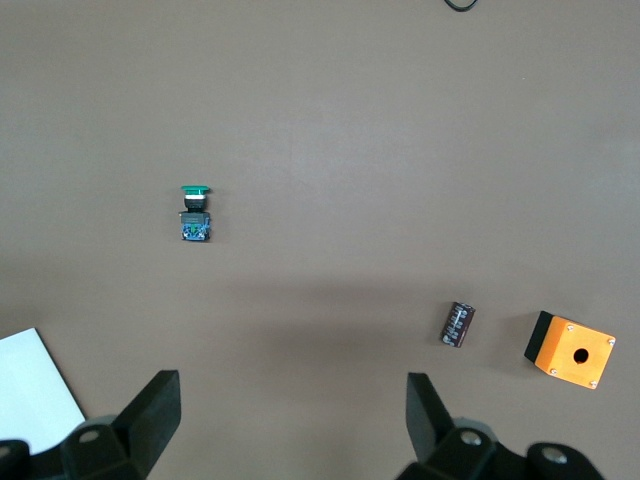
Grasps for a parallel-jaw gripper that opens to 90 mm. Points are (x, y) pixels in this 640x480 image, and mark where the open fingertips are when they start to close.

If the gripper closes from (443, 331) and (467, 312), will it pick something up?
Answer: No

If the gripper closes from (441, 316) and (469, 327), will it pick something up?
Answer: Yes

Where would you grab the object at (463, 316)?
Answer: [[437, 312], [473, 331]]

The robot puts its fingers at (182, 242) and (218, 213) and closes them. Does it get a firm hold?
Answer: Yes

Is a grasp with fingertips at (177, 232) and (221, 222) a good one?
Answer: Yes

